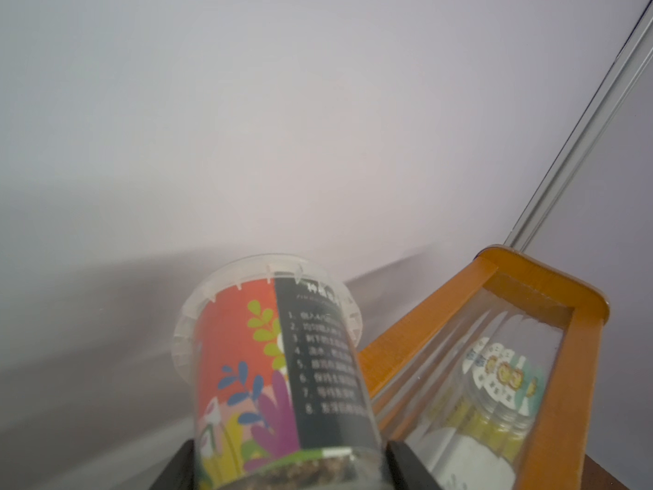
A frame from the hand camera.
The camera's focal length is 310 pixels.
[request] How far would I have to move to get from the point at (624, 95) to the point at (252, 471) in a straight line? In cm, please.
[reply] 67 cm or so.
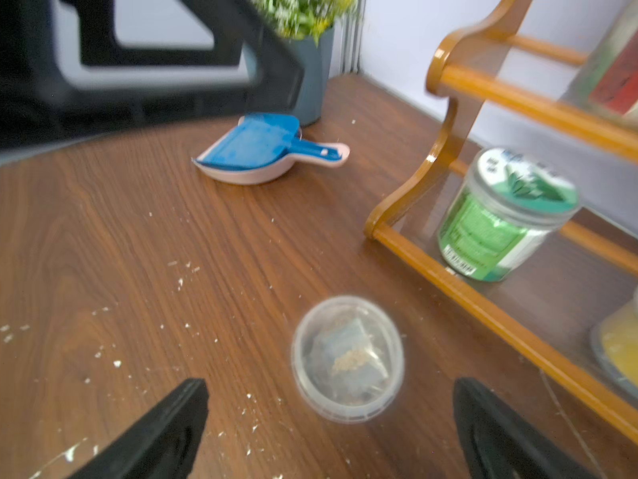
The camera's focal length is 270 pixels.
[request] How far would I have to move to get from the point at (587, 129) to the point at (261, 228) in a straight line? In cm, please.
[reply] 28 cm or so.
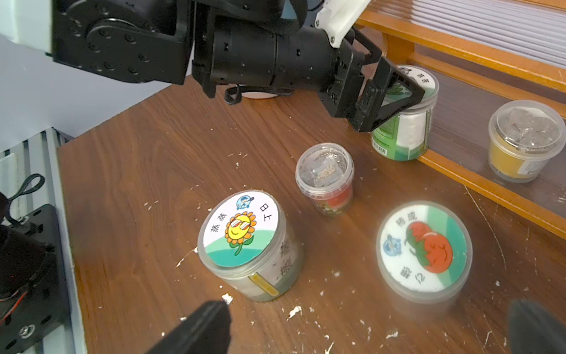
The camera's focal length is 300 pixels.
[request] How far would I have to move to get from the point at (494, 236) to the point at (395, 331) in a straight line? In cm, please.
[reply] 15 cm or so.
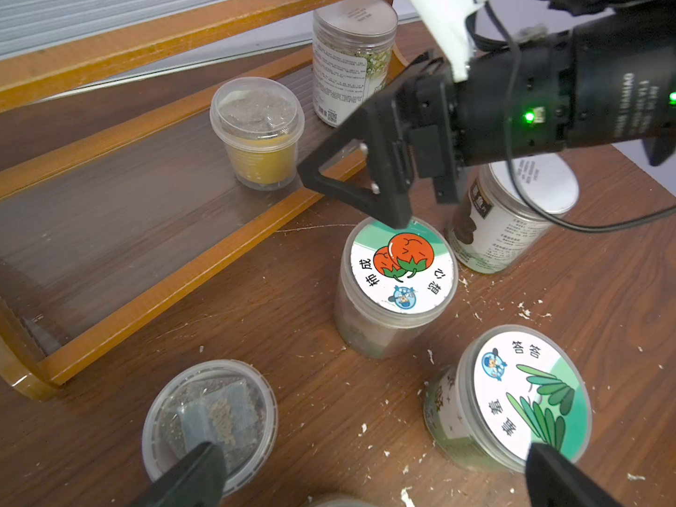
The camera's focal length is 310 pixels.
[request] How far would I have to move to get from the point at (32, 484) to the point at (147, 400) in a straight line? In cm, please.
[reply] 7 cm or so.
